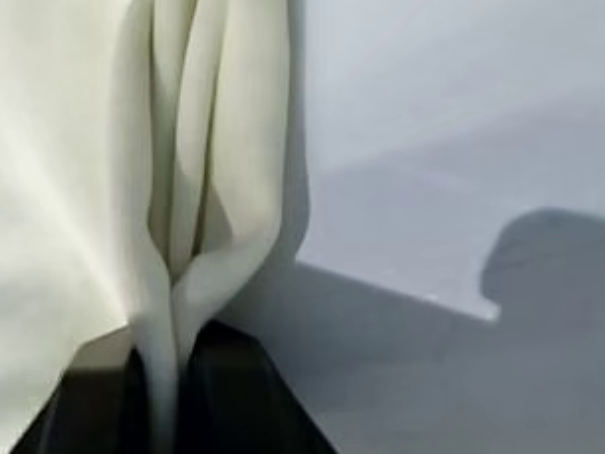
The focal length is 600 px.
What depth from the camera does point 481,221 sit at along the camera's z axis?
84mm

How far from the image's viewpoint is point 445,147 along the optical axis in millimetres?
88

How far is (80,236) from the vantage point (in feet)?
0.329

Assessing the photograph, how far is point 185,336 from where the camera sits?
0.260 ft

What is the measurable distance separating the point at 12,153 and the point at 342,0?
0.063 meters

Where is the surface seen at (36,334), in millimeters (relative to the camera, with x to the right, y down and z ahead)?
(-48, 19, 103)

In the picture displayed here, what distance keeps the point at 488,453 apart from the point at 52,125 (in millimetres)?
86

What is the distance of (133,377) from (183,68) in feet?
0.165

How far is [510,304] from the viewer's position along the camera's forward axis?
0.080 m

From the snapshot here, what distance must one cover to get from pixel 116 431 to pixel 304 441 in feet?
0.069

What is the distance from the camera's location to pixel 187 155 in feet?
0.305

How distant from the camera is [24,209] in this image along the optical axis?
0.352ft

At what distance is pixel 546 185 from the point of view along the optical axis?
81 millimetres

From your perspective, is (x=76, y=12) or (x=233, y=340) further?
(x=76, y=12)

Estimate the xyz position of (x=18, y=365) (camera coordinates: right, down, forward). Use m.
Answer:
(-0.052, 0.025, 0.103)

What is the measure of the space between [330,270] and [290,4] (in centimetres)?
4.1

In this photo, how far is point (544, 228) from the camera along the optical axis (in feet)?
0.264

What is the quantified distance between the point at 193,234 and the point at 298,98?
0.026 meters

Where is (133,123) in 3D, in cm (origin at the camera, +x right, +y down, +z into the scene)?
(-2.6, -1.6, 9.5)
